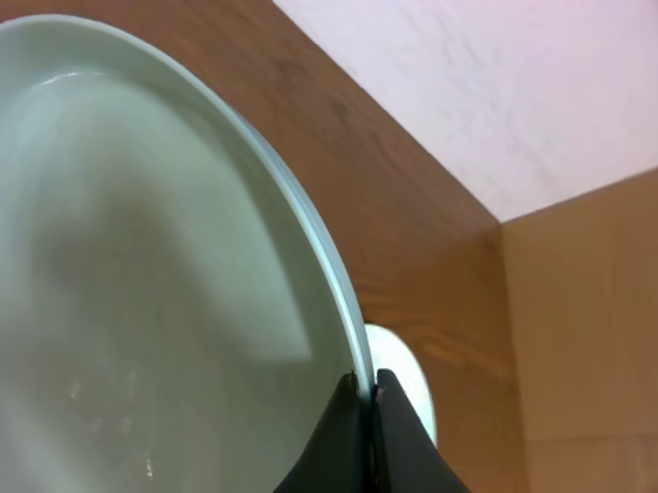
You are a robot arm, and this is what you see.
### What depth would a depth sensor at the camera report for the mint-white plate at (129,275) in m? Round it.
The mint-white plate at (129,275) sits about 0.13 meters away.

### Can you tell if point (380,444) is closer to the camera than point (17,270)? (Y/N)
Y

### how far away is point (549,69) from the camera in this shot
Measure in m. Round it.
The camera is 0.60 meters from point (549,69).

### Guess how far point (115,248) is from the lens. Measure in m. Round it.
Somewhere near 0.13 meters.

### What is the depth value of point (255,447) in m? Round it.
Point (255,447) sits about 0.12 meters away.

### Camera distance of point (111,470) in m? Round it.
0.15 meters from the camera.

